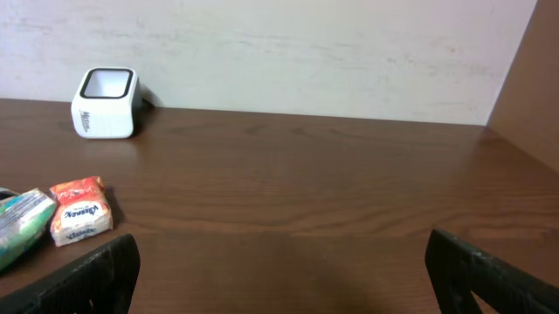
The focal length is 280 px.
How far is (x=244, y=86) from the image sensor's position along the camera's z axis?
58.7 cm

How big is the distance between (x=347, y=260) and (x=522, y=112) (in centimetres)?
54.4

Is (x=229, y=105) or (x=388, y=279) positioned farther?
(x=229, y=105)

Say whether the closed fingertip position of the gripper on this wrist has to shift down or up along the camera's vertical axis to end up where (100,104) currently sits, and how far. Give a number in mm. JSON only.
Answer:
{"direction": "up", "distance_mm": 117}

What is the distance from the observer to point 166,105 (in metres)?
0.597

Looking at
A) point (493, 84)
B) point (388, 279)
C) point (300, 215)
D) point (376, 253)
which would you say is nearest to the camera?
point (388, 279)

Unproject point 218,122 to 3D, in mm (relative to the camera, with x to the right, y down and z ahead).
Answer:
(-114, -65, 557)

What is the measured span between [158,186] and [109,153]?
4.83 inches

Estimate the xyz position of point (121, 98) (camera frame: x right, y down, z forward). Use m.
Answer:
(-0.251, -0.092, 0.455)

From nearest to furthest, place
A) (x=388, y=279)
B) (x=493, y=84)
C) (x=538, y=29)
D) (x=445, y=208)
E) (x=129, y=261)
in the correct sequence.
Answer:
(x=129, y=261) < (x=388, y=279) < (x=445, y=208) < (x=538, y=29) < (x=493, y=84)

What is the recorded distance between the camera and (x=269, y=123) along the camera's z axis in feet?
1.875

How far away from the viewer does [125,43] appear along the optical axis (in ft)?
1.745

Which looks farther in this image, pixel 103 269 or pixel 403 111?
pixel 403 111

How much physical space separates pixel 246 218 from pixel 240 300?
104 mm

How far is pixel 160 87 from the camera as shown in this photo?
1.898ft

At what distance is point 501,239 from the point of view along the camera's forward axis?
1.117ft

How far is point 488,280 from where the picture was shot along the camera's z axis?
68 mm

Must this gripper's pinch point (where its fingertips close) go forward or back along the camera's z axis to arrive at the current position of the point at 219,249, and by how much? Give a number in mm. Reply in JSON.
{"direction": "forward", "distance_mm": 201}

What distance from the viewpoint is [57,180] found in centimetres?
36.9

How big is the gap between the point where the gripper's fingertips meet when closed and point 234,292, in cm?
18.8

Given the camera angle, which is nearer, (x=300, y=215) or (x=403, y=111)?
(x=300, y=215)

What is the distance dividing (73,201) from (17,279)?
78 mm

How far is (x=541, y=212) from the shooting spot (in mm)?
393

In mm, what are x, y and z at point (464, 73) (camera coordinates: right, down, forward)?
(401, -176, 600)

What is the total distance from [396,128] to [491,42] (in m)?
0.254

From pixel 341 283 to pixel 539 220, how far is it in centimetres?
31.2

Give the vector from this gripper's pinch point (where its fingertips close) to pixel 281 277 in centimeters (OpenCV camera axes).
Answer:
(0.5, 8.3, 17.8)
